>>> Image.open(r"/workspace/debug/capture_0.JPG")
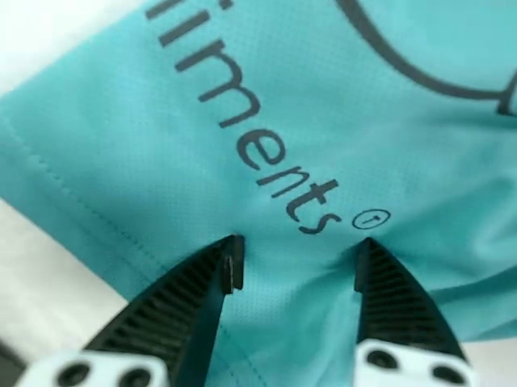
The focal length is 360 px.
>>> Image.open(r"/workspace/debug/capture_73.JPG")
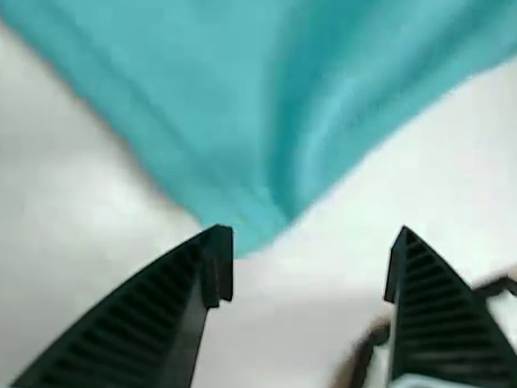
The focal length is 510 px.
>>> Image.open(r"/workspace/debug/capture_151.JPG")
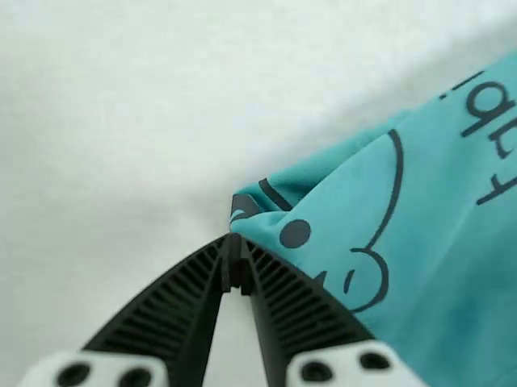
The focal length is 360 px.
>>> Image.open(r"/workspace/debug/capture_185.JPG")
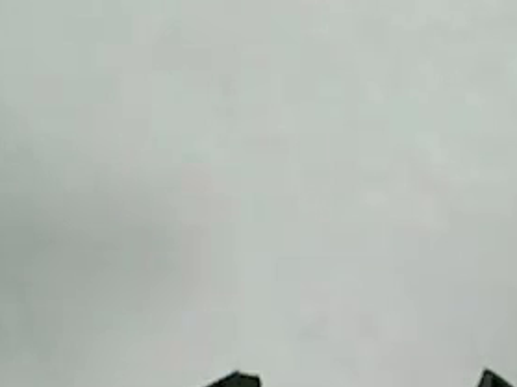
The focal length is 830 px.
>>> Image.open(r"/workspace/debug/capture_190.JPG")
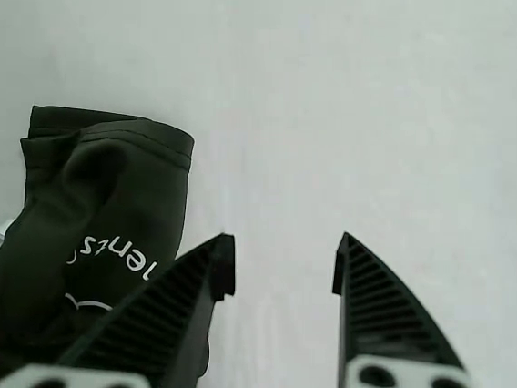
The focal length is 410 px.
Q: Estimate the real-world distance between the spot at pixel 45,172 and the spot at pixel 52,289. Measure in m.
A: 0.069
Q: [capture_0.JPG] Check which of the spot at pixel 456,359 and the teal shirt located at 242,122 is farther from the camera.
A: teal shirt located at 242,122
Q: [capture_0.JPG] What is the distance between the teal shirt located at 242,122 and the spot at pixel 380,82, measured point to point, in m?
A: 0.038
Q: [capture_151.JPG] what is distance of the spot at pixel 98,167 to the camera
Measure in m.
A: 0.174
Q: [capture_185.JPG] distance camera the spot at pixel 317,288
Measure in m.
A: 0.205
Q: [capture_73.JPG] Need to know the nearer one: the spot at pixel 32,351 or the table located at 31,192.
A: table located at 31,192
